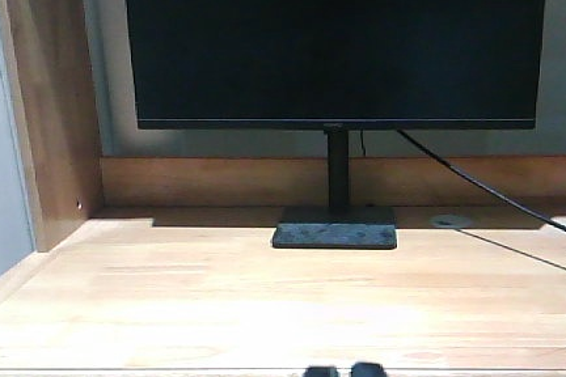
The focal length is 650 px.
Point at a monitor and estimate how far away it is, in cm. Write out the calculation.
Location: (333, 34)
Endpoints: (136, 101), (535, 101)
Size in pixels = 535 - 136 = 399 px
Physical size ≈ 51.8 cm
Distance = focal length * physical size / size in pixels = 650 * 51.8 / 399 = 84.4 cm
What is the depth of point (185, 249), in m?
0.88
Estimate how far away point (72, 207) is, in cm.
94.0
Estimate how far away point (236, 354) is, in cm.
60.5
